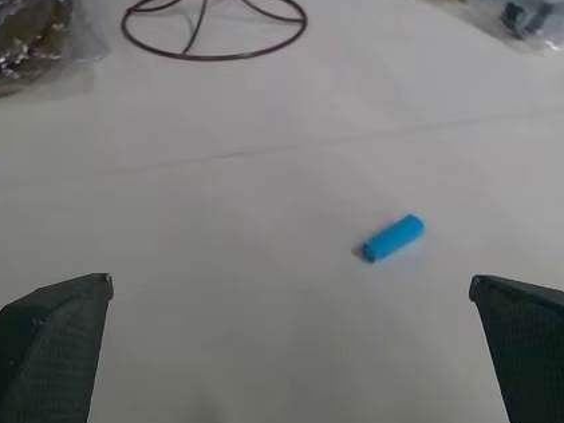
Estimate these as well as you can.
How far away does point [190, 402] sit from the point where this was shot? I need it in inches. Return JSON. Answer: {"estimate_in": 7.4}
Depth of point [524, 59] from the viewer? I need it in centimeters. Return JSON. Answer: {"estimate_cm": 43.1}
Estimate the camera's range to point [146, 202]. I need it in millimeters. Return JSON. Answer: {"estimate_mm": 279}
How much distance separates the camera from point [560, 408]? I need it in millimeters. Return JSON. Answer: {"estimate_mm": 76}
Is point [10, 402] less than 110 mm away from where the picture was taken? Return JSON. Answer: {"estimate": true}
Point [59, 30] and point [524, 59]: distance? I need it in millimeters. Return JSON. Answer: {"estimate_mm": 350}
